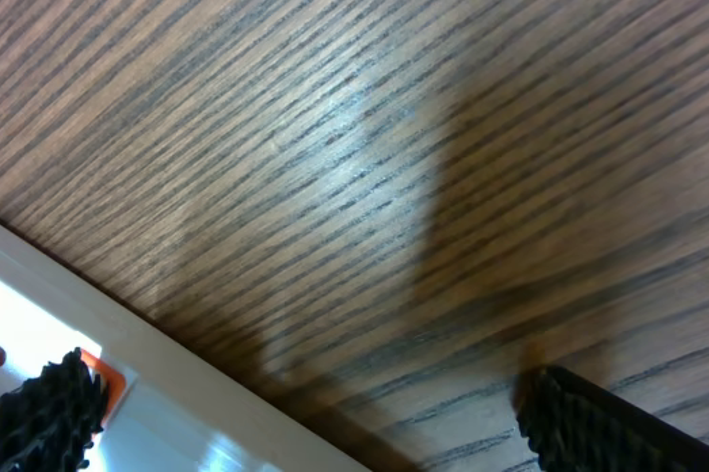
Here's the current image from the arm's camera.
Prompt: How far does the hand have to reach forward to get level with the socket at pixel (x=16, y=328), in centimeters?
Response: The socket at pixel (x=16, y=328) is 1.3 centimeters ahead.

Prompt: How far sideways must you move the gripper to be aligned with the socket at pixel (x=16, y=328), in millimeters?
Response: From here, 74 millimeters to the left.

